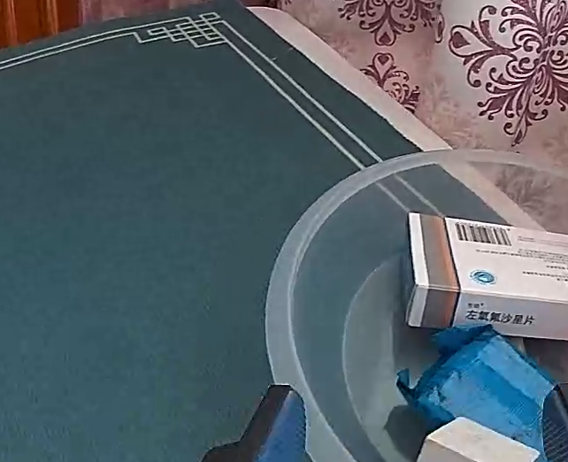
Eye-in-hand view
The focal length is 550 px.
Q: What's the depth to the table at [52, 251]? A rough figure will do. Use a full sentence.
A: From where the picture was taken, the table at [52, 251] is about 0.26 metres away.
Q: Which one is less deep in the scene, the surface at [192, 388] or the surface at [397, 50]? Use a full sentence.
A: When the surface at [192, 388] and the surface at [397, 50] are compared by distance to the camera, the closer is the surface at [192, 388].
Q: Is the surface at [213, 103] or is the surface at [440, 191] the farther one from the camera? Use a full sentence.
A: Of the surface at [213, 103] and the surface at [440, 191], the more distant from the viewpoint is the surface at [213, 103].
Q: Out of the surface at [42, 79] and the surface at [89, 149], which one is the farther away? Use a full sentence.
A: As for the surface at [42, 79] and the surface at [89, 149], the farther away is the surface at [42, 79].
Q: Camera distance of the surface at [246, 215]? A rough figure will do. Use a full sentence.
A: The image puts the surface at [246, 215] at a depth of 0.28 metres.
